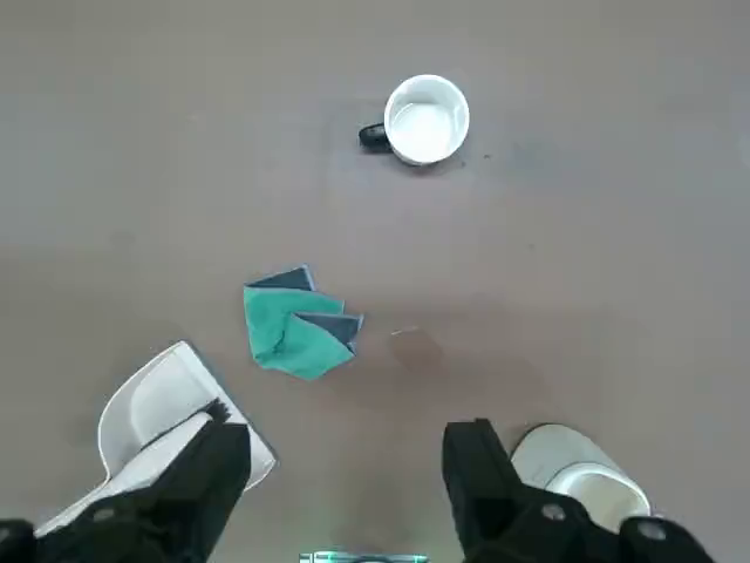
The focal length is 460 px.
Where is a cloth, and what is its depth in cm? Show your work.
Position in the image: (292, 330)
Edges: (286, 272), (318, 375)
Size in the image = sqrt((318 - 286)**2 + (375 - 272)**2) = 108 px
Actual size ~ 15.0 cm
Distance = focal length * actual size / size in the image = 460 * 15.0 / 108 = 63.9 cm
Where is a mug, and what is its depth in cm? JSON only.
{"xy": [427, 119], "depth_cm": 57.8}
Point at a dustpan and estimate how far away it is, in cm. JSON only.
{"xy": [166, 411], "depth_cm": 65.2}
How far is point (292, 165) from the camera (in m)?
0.60
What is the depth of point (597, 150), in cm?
59.5
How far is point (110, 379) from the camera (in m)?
0.65
